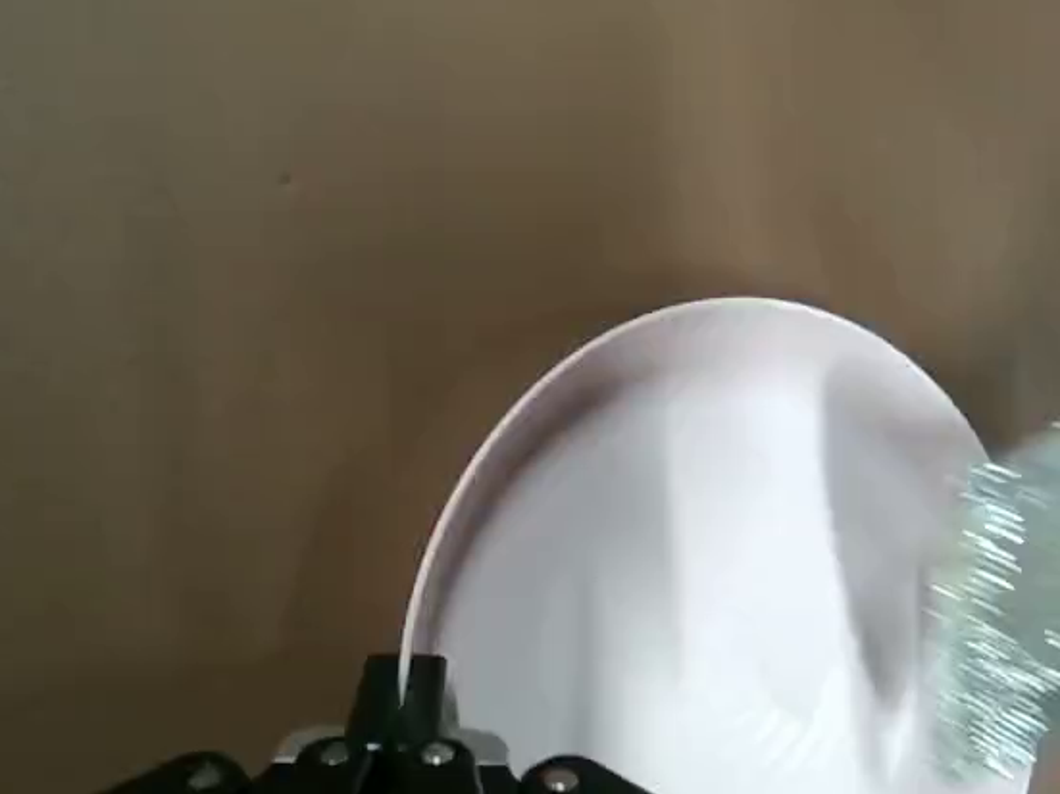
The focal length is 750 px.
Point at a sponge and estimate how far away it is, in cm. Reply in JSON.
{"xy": [1001, 627], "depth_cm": 18.8}
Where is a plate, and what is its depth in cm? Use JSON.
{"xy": [712, 600], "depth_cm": 18.5}
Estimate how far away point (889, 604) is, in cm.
20.1
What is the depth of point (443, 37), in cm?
17.7
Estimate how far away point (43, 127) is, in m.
0.147
